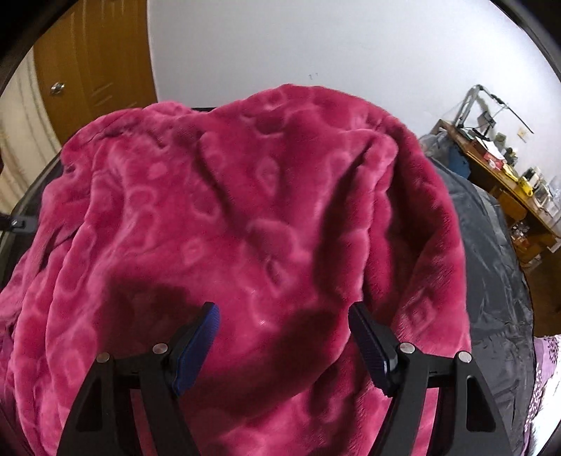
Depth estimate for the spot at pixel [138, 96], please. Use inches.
41 in
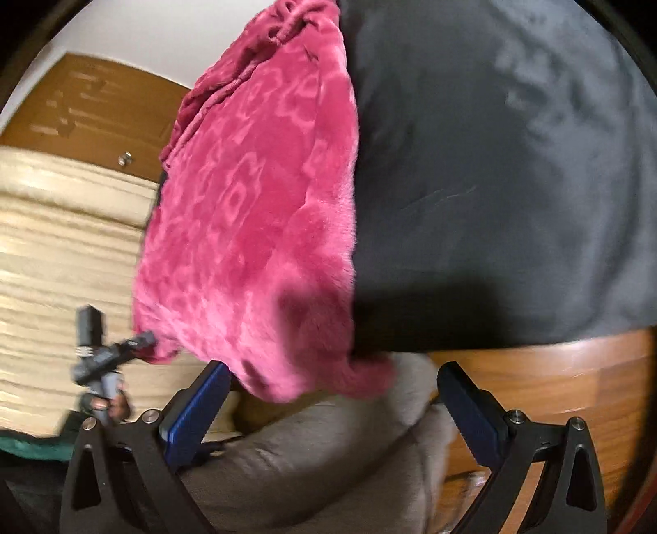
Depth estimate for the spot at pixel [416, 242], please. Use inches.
4 in
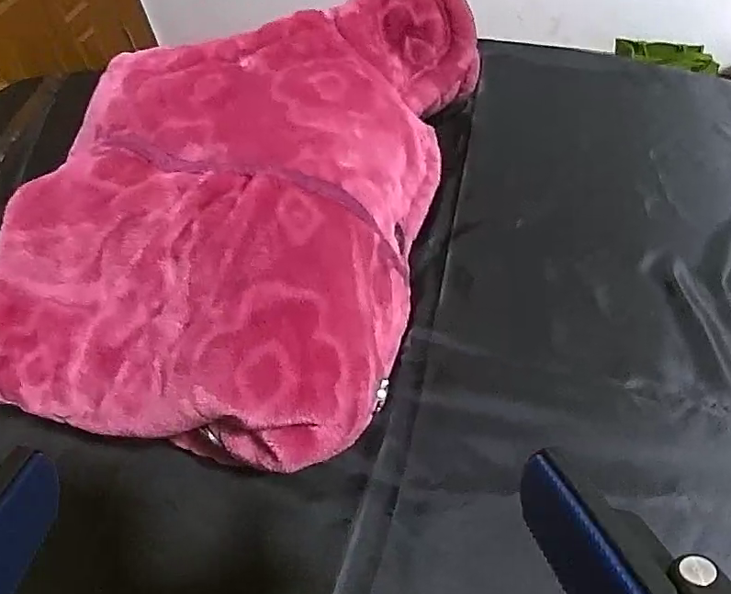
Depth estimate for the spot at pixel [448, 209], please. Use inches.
15 in
